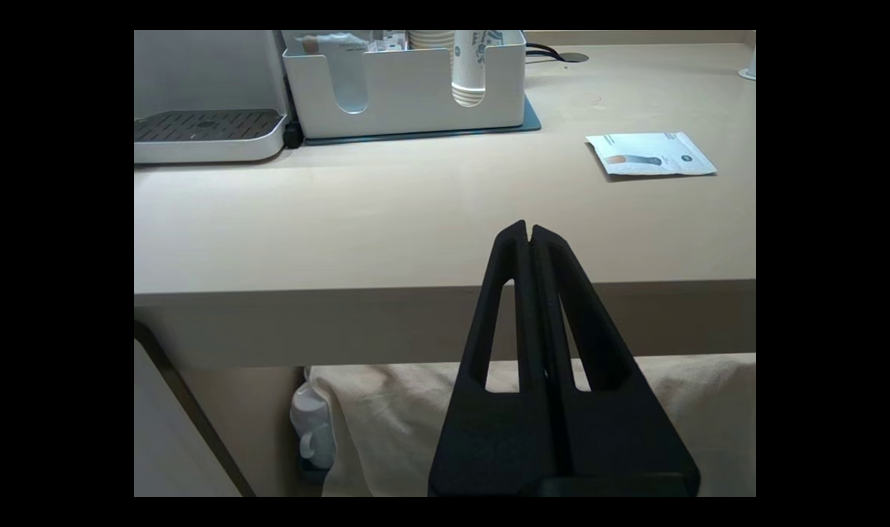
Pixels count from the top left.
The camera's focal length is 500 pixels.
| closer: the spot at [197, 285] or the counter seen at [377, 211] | The spot at [197, 285]. |
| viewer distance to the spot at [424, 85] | 23 inches. |
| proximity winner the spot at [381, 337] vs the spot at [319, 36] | The spot at [381, 337]. |
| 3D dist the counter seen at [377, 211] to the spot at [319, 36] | 9 inches. |
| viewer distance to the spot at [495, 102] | 24 inches. |
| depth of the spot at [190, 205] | 21 inches. |
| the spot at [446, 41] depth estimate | 24 inches. |
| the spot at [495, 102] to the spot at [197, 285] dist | 15 inches. |
